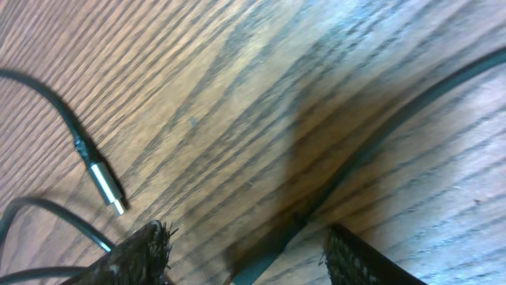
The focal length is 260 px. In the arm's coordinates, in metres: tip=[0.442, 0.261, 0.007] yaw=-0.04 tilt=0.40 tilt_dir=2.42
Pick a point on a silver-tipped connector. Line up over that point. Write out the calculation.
Silver-tipped connector: at (109, 191)
Spot straight below the gripper: (260, 218)
Gap right in the image ~ -0.078 m
Gap up in the image ~ 0.003 m
Image right, in the arm's axes = (cos(yaw), sin(yaw)) = (cos(-0.04), sin(-0.04)) = (0.999, -0.040)
Image up, in the arm's axes = (-sin(yaw), cos(yaw)) = (0.040, 0.999)
Move = gap right * image right + gap up * image up = -0.078 * (0.999, -0.040) + 0.003 * (0.040, 0.999) = (-0.078, 0.006) m
Target = tip + move = (0.442, 0.261) + (-0.078, 0.006) = (0.364, 0.267) m
Distance to move = sqrt((-0.078)**2 + 0.006**2) = 0.078 m
Lined up to begin with (within 0.02 m)? 0.078 >= 0.02, so no
